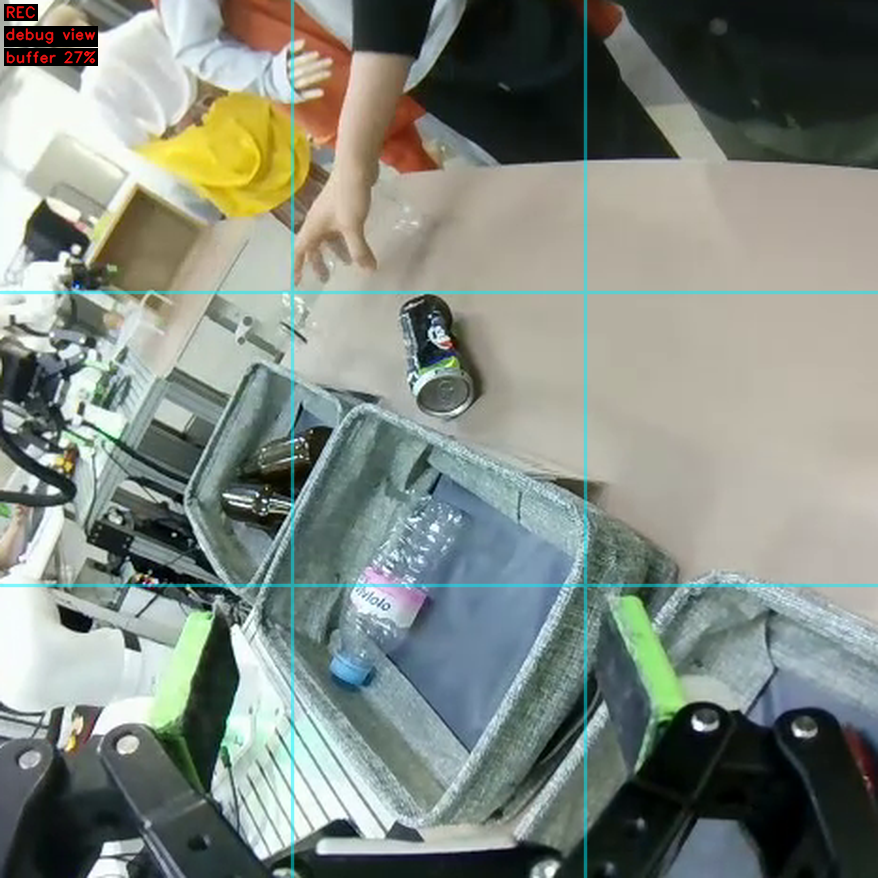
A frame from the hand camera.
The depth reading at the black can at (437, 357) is 63.4 centimeters.
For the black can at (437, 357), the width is 5.2 centimeters.
